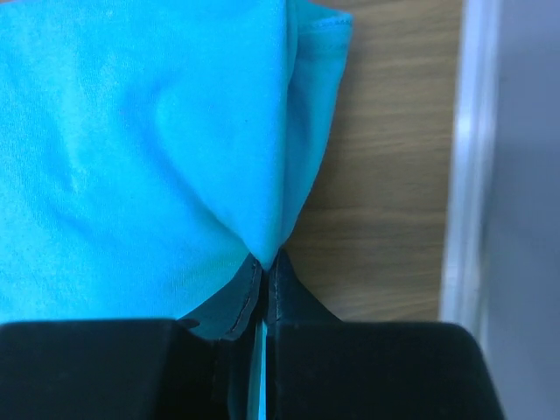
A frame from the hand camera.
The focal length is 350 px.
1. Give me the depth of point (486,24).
Roughly 0.136 metres.
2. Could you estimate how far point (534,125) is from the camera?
0.130 metres.
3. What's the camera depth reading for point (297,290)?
0.097 metres or so.
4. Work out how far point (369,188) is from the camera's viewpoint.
Looks like 0.155 metres.
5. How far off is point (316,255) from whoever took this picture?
Maybe 0.165 metres.
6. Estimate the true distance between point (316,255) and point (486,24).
Roughly 0.118 metres.
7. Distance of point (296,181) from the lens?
It's roughly 0.140 metres from the lens.
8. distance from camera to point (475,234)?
About 0.154 metres from the camera.
